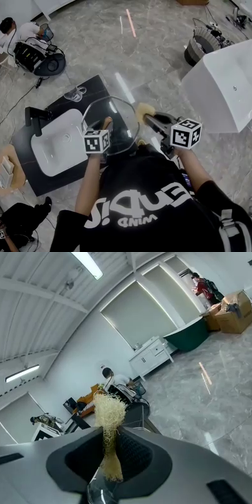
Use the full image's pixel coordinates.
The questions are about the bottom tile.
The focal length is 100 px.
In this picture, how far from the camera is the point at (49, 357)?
around 320.8 cm

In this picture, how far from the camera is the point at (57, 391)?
around 394.7 cm

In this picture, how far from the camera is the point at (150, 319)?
around 268.3 cm

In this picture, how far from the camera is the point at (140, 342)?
around 295.1 cm

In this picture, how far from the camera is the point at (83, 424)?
around 54.3 cm

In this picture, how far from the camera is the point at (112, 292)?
around 244.6 cm

